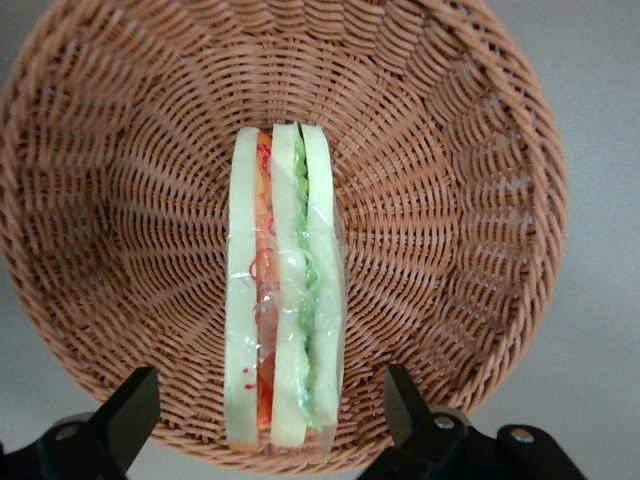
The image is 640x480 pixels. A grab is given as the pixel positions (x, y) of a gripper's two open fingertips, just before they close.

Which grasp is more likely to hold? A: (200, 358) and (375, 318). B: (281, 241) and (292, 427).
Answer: A

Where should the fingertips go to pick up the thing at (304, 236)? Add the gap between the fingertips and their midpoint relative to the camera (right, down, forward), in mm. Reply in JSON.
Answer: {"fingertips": [[203, 342], [373, 333]], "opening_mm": 71, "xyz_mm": [-15, 38, 159]}

